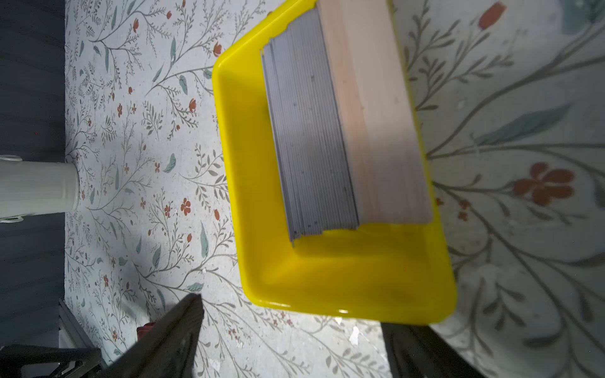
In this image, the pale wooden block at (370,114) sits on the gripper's right.
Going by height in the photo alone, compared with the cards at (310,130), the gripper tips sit lower.
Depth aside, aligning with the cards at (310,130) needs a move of 0.6 cm right and 6.8 cm up.
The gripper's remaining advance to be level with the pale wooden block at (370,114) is 1.5 cm.
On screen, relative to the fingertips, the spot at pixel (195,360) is lower.
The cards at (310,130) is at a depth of 8.7 cm.
